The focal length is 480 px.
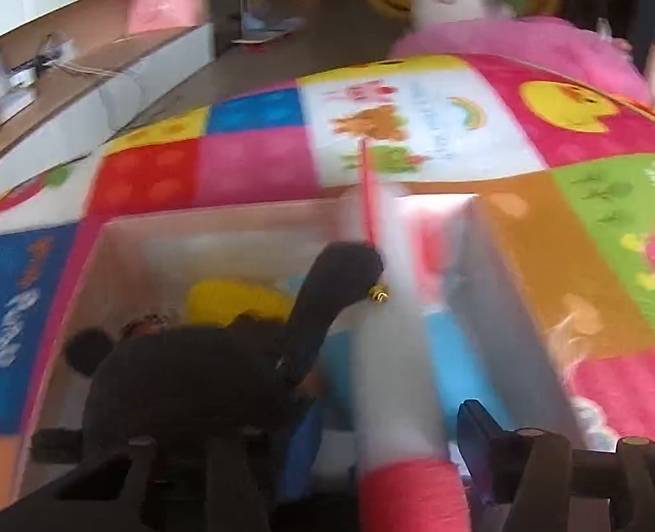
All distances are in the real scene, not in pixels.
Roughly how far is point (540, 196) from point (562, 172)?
0.042 meters

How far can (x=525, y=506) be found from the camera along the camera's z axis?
61 mm

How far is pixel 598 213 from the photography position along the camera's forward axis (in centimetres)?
34.8

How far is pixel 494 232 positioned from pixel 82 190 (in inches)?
13.21

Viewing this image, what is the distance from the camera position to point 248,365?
0.428 feet

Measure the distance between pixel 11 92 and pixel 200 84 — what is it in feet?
2.830

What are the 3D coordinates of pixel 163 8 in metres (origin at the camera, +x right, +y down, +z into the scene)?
(-0.758, -1.146, 1.859)

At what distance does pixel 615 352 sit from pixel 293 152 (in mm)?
297

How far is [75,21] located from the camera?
161.1 cm

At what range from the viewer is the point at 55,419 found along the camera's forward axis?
16.2 centimetres

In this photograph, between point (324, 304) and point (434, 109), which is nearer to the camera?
point (324, 304)

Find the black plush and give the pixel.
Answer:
[197,378]

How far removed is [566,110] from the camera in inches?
17.41

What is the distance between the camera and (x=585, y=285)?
300mm

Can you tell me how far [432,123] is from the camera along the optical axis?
436mm

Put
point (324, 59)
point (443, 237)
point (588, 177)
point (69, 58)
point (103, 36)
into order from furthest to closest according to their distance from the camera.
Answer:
1. point (324, 59)
2. point (103, 36)
3. point (69, 58)
4. point (588, 177)
5. point (443, 237)

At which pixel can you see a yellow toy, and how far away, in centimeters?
[237,300], 24.3 centimeters

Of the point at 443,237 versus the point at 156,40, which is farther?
the point at 156,40

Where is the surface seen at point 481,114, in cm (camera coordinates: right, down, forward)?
(14.8, -15.2, 44.5)
